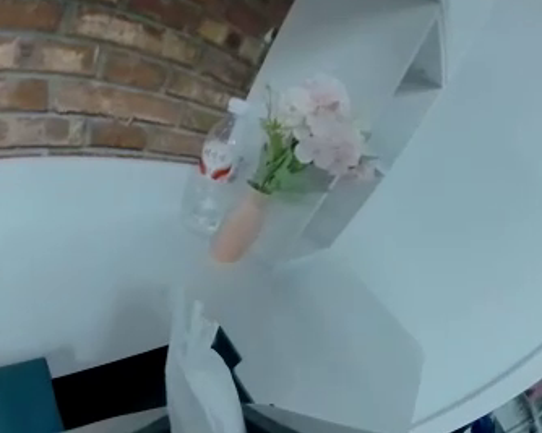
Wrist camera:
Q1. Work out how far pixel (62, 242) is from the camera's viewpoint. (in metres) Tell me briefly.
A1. Maybe 0.247 meters.

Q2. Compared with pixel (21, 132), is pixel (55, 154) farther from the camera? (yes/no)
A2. yes

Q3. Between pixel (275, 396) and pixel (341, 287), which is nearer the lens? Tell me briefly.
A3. Should be pixel (275, 396).

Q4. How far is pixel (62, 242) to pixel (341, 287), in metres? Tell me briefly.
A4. My estimate is 0.557 meters.

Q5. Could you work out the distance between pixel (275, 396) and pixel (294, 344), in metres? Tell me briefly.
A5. Roughly 0.097 meters in a straight line.

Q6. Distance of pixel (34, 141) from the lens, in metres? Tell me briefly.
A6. The depth is 0.283 meters.

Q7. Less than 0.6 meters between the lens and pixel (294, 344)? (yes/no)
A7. yes

